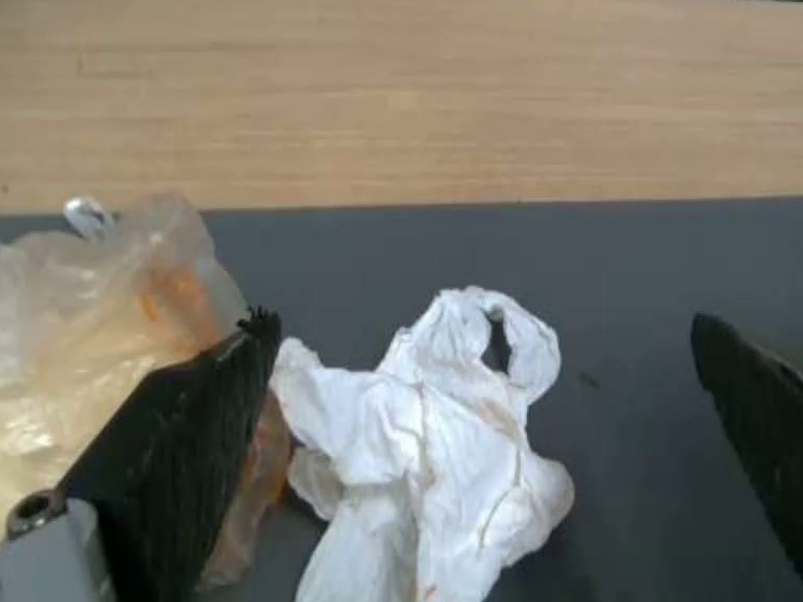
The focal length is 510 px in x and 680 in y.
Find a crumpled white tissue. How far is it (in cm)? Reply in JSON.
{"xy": [426, 478], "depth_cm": 13.4}
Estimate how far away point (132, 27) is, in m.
0.32
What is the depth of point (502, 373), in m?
0.17
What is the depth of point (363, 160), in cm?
26.4
